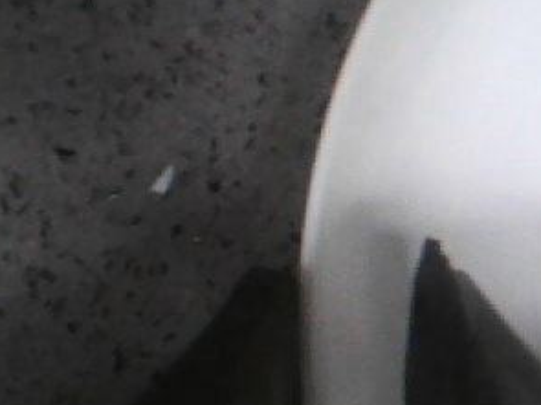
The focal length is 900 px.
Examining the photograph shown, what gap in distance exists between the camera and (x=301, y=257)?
13.4 centimetres

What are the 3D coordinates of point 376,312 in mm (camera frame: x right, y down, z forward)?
(16, 16, 136)

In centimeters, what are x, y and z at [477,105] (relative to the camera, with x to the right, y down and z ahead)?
(3.3, -1.6, 14.2)

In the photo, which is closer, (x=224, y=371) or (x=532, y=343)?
(x=224, y=371)

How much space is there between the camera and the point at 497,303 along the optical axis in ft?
0.465

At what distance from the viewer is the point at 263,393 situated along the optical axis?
0.352 feet

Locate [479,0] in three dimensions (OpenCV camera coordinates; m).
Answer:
(0.034, -0.033, 0.141)

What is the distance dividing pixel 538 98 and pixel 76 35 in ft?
0.242

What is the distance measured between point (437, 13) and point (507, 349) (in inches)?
2.34

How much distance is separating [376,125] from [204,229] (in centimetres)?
3.1

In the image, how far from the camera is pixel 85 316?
13.5cm

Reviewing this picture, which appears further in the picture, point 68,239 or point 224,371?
point 68,239

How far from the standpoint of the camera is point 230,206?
0.138m

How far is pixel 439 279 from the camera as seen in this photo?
0.125m

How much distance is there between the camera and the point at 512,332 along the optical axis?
10.6 cm

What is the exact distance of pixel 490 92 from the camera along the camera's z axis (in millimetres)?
142

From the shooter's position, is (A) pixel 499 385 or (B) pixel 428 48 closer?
(A) pixel 499 385

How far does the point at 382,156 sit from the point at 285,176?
0.050ft

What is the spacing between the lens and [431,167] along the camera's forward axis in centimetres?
14.0

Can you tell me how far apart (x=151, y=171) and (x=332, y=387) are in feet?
0.136

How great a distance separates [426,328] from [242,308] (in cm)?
2.7
